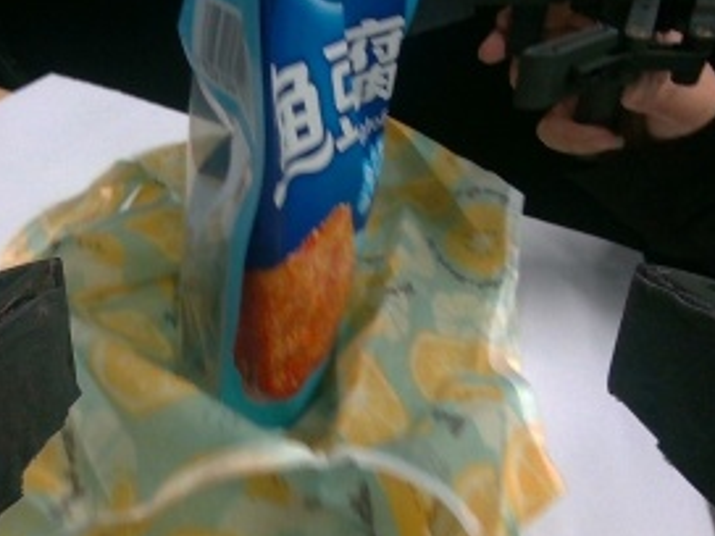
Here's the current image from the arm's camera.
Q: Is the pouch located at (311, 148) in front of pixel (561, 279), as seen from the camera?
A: yes
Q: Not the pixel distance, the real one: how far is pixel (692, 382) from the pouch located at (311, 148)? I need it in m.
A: 0.131 metres
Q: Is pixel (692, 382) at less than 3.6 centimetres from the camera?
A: no
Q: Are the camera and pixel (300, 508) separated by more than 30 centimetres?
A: no
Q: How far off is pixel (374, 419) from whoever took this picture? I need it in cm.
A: 20.3 centimetres
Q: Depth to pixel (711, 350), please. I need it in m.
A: 0.080 metres
